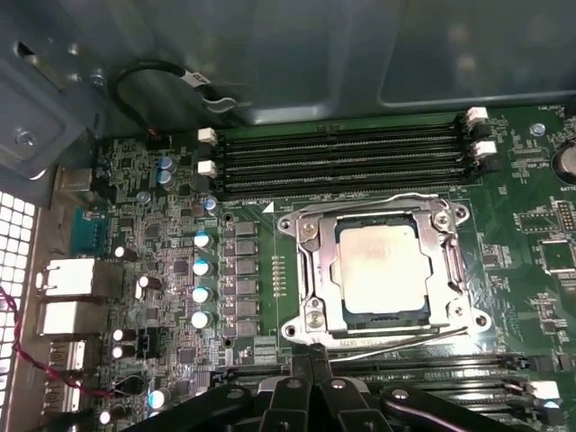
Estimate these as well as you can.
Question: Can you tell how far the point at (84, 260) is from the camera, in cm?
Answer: 16.7

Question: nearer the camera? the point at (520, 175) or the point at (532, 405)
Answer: point at (532, 405)

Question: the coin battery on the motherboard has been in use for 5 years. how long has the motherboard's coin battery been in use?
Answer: it's been in use for 5 years.

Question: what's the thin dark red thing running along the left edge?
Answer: a twisted wire

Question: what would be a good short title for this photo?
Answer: inside an open desktop computer

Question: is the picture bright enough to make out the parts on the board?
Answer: yeah, it's lit well enough to see the parts, though it's a bit soft and grainy.

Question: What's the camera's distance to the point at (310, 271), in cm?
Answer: 18.2

